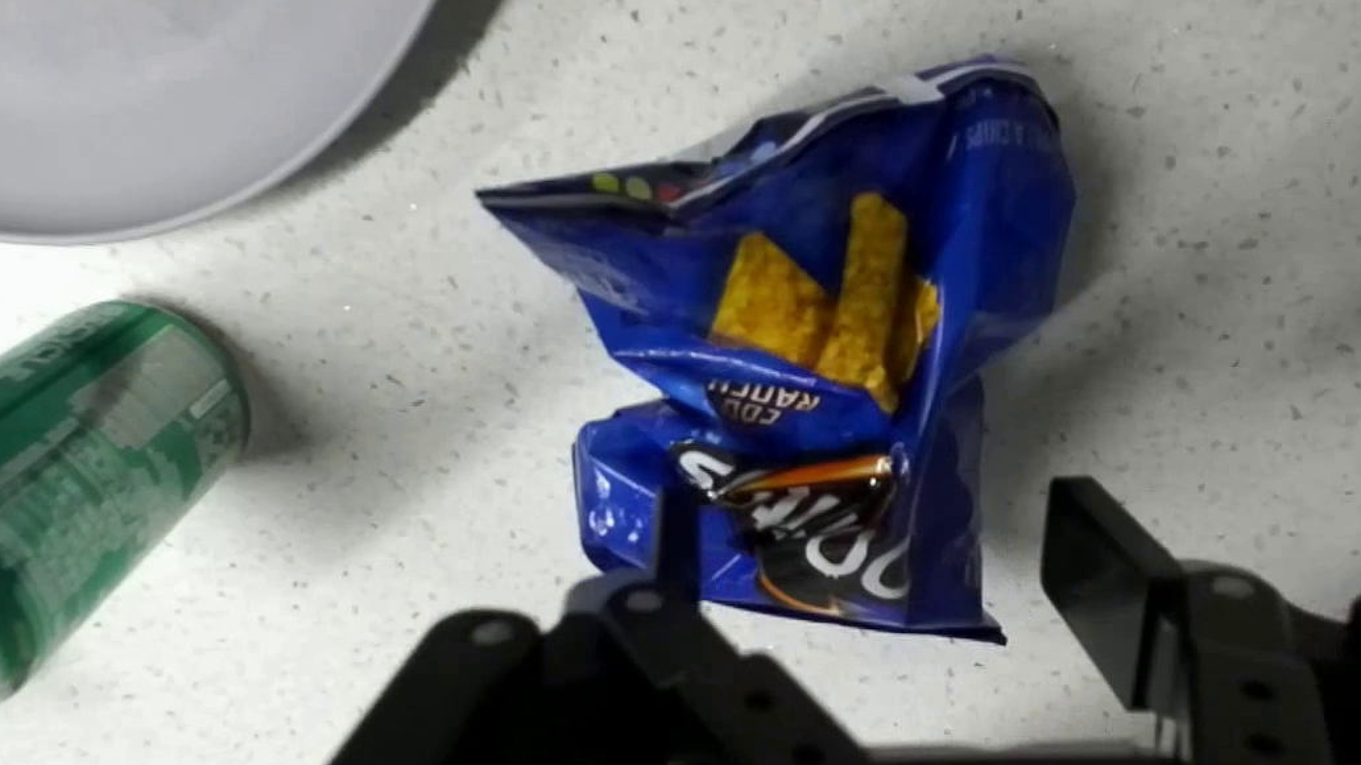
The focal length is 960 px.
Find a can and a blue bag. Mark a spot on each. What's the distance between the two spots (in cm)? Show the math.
Can: at (25, 483), depth ≈ 19.6 cm
Blue bag: at (723, 255), depth ≈ 16.6 cm
Offset in the image plane ≈ 14.7 cm
Depth offset = 19.6 − 16.6 = 3.0 cm
Total distance = √(offset in the image plane² + depth offset²) = √(14.7² + 3.0²) = 15.0 cm
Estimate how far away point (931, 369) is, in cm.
17.7
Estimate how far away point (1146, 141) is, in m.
0.21
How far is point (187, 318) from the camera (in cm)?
26.1
